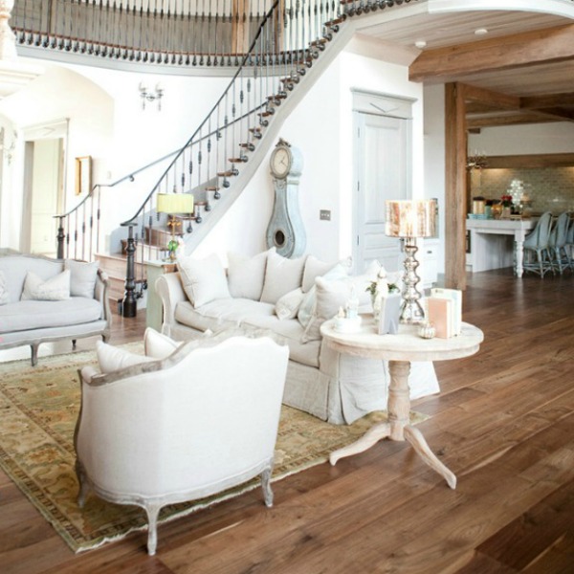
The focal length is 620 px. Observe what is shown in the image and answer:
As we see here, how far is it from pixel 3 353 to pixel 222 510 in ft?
12.3

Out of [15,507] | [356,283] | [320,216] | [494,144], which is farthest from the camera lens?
[494,144]

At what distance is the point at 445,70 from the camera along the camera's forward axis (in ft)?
25.0

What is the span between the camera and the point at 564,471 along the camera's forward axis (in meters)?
3.22

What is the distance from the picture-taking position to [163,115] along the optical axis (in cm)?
1000

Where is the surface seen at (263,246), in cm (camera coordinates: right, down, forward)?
(-31, -53, 808)

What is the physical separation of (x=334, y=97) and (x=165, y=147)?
3.83m

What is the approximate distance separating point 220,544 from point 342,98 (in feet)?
19.0

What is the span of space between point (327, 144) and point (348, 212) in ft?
2.79

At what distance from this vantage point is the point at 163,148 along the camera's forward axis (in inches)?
396

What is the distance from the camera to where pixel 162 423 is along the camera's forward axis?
7.90ft

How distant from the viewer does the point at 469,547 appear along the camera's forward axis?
249 centimetres

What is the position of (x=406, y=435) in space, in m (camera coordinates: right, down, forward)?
(0.64, 0.80, 3.32)

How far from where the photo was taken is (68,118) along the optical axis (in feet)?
35.5

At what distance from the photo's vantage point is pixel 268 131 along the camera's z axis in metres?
8.07

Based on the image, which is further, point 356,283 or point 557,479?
point 356,283

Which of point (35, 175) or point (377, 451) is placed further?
point (35, 175)

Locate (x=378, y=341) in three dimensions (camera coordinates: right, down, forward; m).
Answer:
(0.46, 0.27, 3.10)

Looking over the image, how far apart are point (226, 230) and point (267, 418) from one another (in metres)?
5.50

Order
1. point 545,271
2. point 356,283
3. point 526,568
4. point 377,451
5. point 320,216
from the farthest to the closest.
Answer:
point 545,271 → point 320,216 → point 356,283 → point 377,451 → point 526,568

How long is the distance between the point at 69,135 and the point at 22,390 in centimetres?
745

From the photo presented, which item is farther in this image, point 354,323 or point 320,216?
point 320,216

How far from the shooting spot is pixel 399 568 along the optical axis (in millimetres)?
2352
